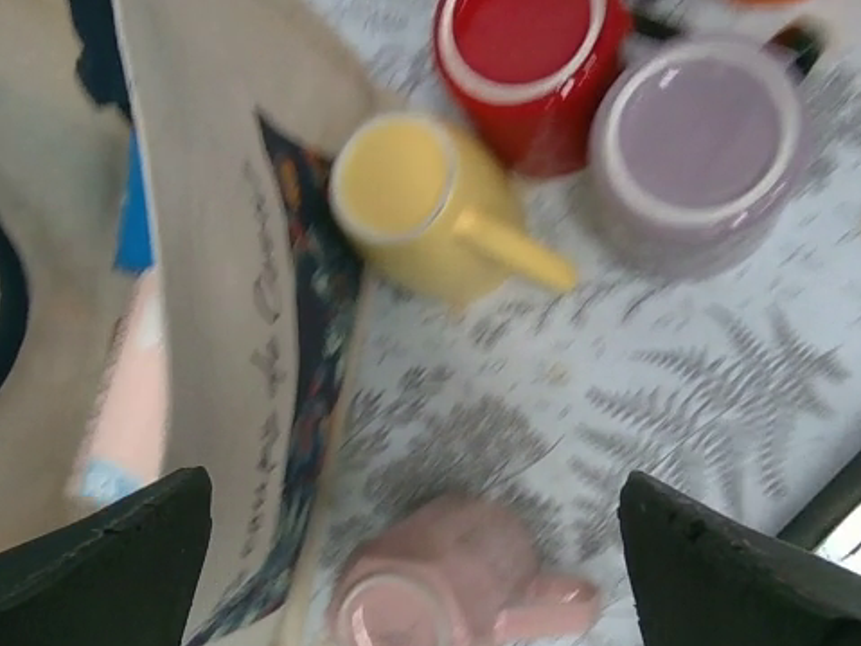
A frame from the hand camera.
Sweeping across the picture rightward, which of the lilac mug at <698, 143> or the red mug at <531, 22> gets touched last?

the lilac mug

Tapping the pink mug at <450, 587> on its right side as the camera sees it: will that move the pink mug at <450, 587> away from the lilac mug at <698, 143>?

yes

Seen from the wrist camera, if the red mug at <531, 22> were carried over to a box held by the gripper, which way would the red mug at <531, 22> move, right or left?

left

